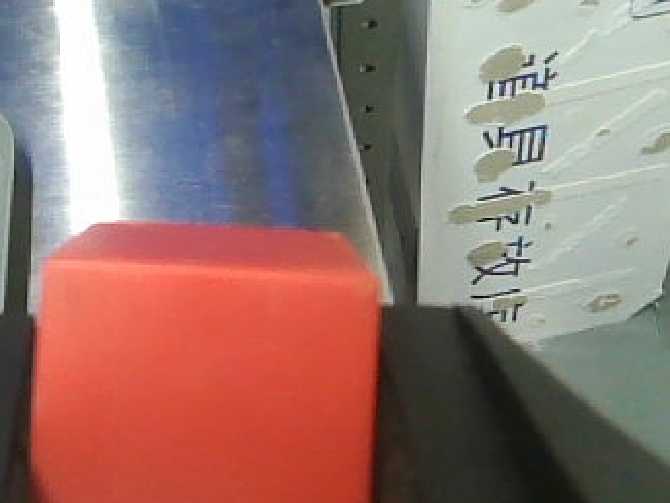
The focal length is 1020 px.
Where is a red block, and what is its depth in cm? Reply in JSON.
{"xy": [206, 354], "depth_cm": 9.6}
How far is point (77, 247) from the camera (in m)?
0.10
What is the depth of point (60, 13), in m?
0.48
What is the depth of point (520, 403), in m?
0.09
